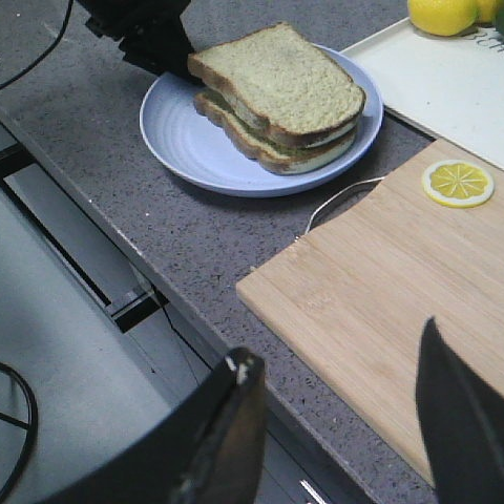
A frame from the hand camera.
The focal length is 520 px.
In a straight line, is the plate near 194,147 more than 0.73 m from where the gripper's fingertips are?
no
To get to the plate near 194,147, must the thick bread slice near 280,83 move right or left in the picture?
left
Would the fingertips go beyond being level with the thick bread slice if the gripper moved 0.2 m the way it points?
no
